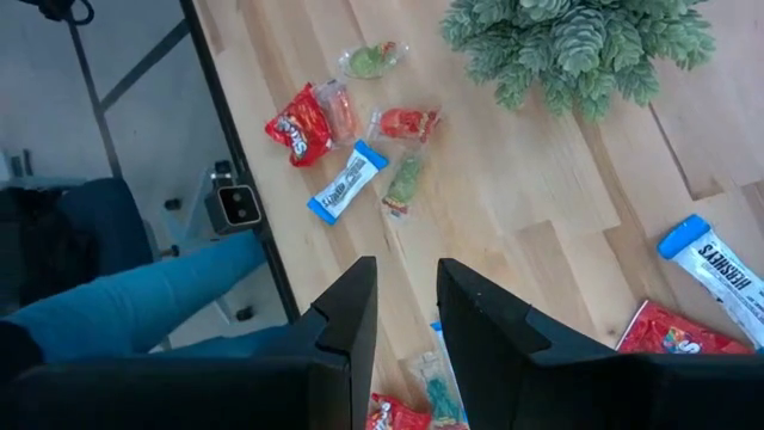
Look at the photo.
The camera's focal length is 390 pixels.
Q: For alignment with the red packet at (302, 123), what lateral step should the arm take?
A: Left by 8.7 cm.
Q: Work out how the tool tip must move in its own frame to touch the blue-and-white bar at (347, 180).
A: Left by 4.1 cm, down by 4.5 cm and forward by 25.9 cm.
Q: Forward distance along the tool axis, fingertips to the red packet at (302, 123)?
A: 29.5 cm.
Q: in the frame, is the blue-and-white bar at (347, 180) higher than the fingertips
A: Yes.
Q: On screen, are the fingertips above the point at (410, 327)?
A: Yes.
